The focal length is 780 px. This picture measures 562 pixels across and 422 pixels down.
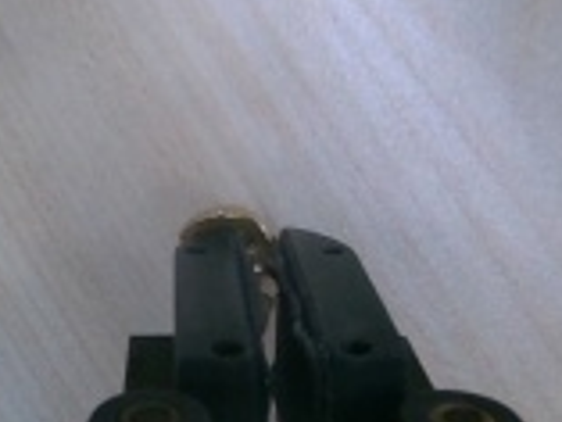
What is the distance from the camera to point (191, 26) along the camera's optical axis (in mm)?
117

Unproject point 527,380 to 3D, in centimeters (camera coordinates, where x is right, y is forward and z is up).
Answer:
(3.9, 12.7, -2.7)

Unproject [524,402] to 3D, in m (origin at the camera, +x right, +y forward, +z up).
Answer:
(0.038, 0.128, -0.031)

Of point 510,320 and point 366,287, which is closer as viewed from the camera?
point 366,287

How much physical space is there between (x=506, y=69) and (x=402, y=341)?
2.33 inches

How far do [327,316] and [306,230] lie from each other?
0.130 feet

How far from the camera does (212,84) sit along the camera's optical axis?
119 mm

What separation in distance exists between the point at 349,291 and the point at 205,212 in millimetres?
41

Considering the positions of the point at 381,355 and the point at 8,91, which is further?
the point at 8,91

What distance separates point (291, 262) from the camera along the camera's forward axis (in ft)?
0.303

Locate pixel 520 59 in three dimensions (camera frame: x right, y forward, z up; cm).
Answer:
(3.5, 12.1, 2.2)

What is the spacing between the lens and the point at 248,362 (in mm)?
74

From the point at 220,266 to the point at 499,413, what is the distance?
0.111ft

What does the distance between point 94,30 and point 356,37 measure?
3.9 centimetres

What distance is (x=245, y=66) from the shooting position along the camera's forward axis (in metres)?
0.119

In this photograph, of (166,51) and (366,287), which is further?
(166,51)

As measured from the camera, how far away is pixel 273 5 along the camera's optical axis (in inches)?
4.64

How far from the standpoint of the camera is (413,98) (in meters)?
0.121

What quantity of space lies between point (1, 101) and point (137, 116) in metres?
0.021

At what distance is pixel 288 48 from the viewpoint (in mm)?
119

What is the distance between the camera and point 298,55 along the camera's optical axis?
119mm
